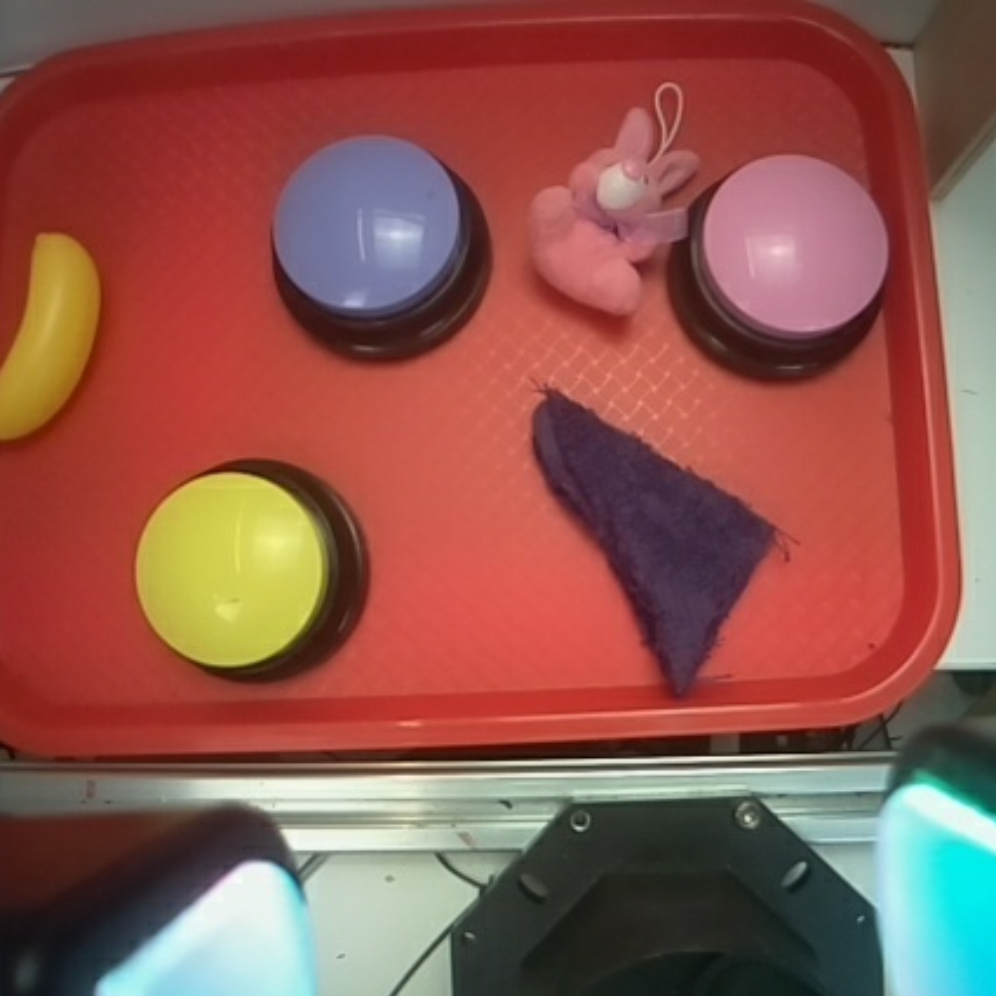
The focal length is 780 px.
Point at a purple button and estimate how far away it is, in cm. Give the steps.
Position in the image: (367, 240)
Endpoints: (273, 226), (459, 226)
Span in the image = 459 - 273 = 186 px
Real span ≈ 6.9 cm
Depth = focal length × real span / span in the image = 780 × 6.9 / 186 = 28.9 cm
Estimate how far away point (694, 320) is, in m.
0.30
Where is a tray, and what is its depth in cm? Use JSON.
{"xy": [153, 151], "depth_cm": 31.4}
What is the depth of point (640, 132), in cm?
30.5
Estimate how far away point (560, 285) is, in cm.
29.5
